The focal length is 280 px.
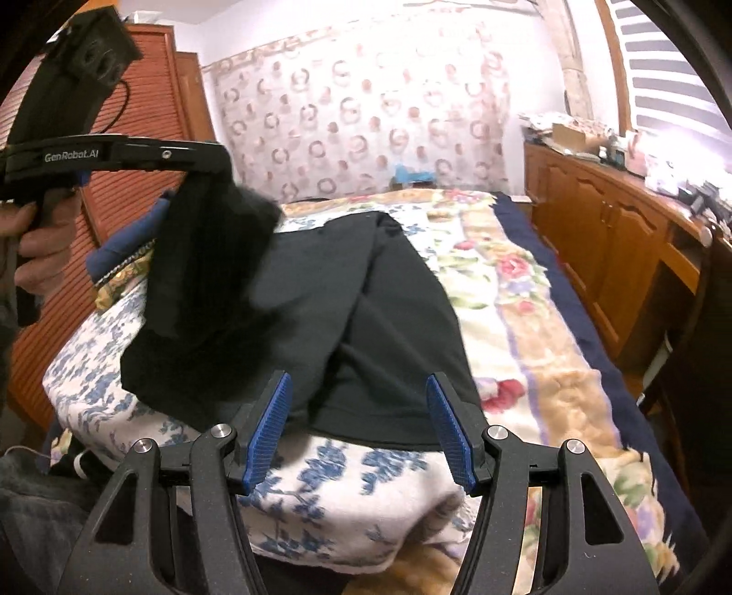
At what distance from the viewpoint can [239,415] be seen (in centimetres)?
8.1

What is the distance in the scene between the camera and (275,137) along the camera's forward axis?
195.9 cm

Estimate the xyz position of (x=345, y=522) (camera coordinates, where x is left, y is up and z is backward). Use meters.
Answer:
(0.007, -0.117, -0.117)

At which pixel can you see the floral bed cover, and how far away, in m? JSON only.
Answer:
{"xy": [393, 481], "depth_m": 0.131}

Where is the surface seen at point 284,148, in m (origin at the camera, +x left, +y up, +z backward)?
(0.606, 1.269, -2.017)

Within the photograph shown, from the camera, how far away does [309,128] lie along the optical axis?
189.2cm

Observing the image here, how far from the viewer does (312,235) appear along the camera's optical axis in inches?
15.18

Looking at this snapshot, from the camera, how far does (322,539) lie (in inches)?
4.55

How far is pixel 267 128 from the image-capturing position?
191.5cm

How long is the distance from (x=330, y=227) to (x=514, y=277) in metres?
0.577

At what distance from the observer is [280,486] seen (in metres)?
0.134

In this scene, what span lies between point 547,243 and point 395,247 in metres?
1.812

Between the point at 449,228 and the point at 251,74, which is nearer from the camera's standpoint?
the point at 449,228

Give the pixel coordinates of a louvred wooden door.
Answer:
(136,118)

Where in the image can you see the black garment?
[209, 256]

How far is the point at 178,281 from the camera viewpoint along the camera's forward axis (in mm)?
149

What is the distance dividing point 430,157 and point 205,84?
2077mm

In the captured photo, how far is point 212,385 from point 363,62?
2.264m

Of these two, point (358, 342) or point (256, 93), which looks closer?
point (358, 342)

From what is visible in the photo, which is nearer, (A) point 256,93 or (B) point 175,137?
(B) point 175,137
